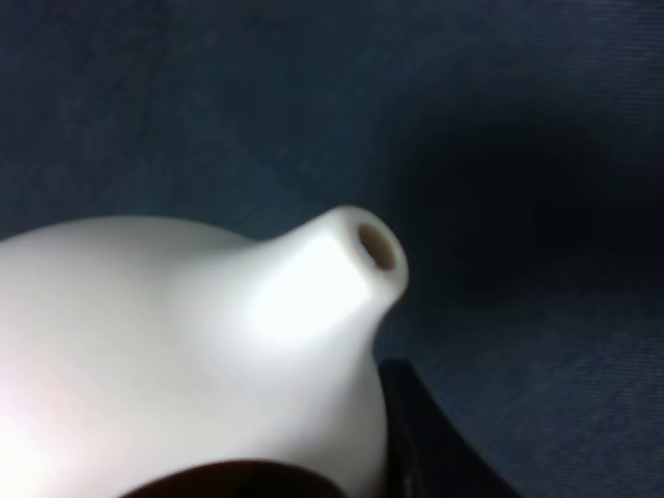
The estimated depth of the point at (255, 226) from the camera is 26.1 cm.
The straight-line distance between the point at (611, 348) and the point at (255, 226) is 15.0 cm.
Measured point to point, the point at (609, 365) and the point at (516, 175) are 8.5 cm apart.
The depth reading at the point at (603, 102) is 23.1 cm.
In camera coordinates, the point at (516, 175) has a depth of 24.1 cm.
